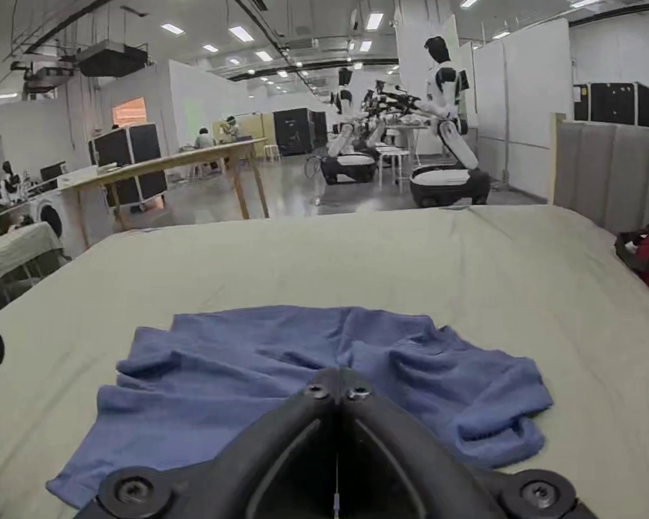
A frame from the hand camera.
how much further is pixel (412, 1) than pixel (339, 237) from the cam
~3233 millimeters
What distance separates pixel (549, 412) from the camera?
~255 millimeters
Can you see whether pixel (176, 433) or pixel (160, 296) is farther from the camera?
pixel (160, 296)
